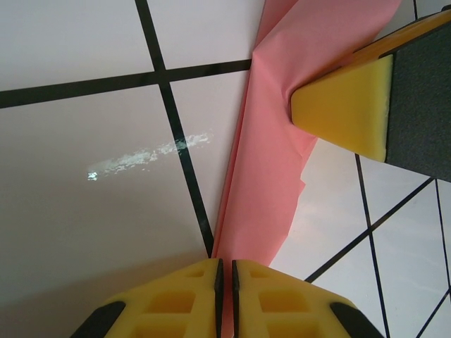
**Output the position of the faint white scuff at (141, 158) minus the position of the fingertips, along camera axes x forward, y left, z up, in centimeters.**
-0.8, 2.7, 3.8

